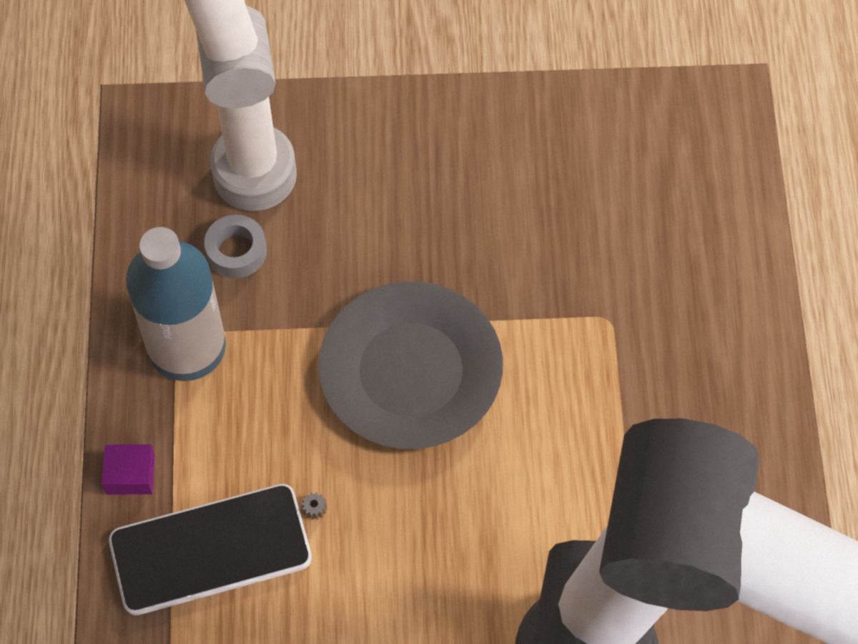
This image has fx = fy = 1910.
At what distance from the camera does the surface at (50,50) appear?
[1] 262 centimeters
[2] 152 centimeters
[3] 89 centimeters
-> 1
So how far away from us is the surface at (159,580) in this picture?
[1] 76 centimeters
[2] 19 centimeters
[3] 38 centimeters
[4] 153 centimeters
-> 4
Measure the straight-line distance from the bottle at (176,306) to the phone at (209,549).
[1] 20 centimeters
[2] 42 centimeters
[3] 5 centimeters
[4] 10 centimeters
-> 1
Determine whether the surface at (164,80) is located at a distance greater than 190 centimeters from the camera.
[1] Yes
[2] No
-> 1
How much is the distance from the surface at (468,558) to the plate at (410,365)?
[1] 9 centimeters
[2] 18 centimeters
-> 2
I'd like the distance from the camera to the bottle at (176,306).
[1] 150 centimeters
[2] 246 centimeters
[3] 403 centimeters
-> 1
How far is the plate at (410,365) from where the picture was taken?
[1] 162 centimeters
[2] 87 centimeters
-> 1
